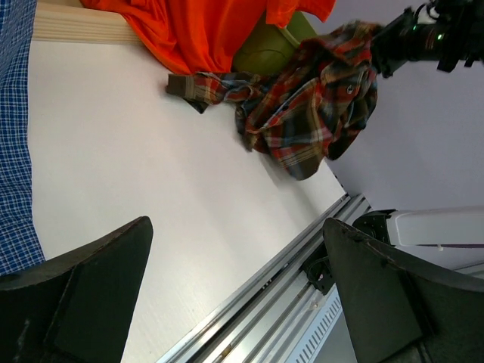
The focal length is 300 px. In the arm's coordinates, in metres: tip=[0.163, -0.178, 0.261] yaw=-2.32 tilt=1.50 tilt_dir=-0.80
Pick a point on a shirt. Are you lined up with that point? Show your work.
Shirt: pixel (301, 115)
Spot straight below the gripper: (97, 311)
Gap right in the image: about 0.234 m
Gap up in the image: about 0.356 m
Image right, in the arm's axes = (cos(yaw), sin(yaw)) = (cos(-2.32), sin(-2.32)) = (-0.681, -0.732)
Image up, in the arm's axes = (-sin(yaw), cos(yaw)) = (0.732, -0.681)
Move = gap right * image right + gap up * image up = 0.234 * (-0.681, -0.732) + 0.356 * (0.732, -0.681) = (0.101, -0.414) m
Goal = tip + move = (0.163, -0.178) + (0.101, -0.414) = (0.264, -0.592) m
Distance to move = sqrt(0.101^2 + (-0.414)^2) = 0.426 m
Lined up (within 0.02 m)? 0.426 >= 0.02, so no
